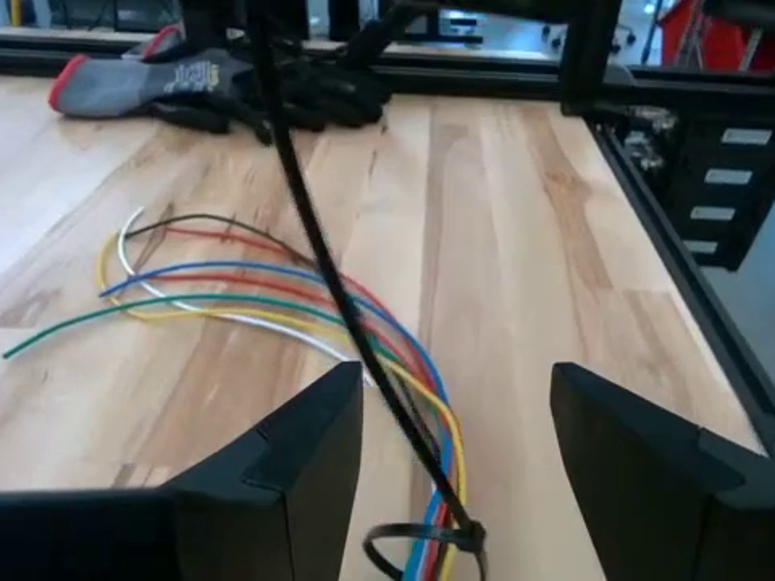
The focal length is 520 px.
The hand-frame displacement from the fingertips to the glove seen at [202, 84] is 190 mm left, 73 mm up and 371 mm forward.
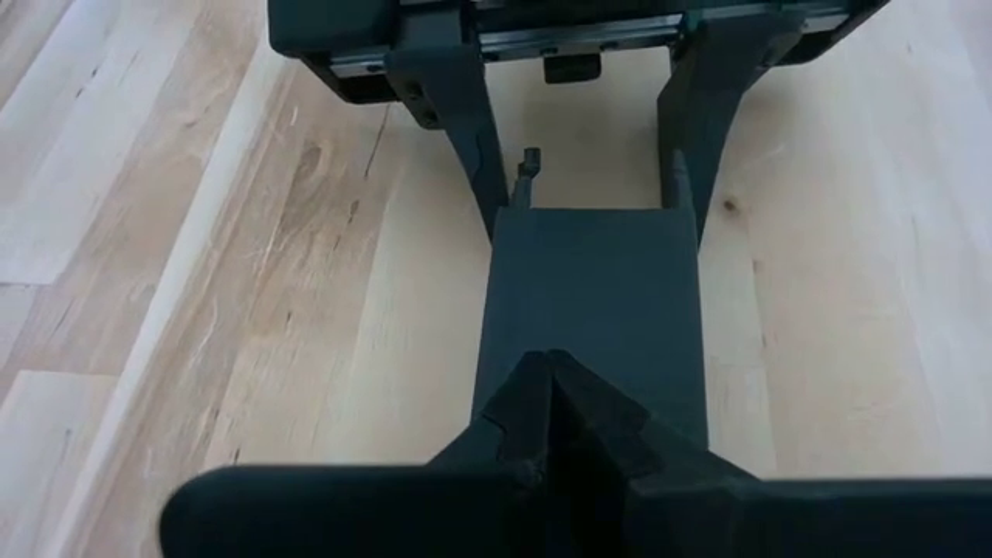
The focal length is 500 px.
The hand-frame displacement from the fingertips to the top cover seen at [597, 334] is 13 mm right, 3 mm up and 9 mm forward.
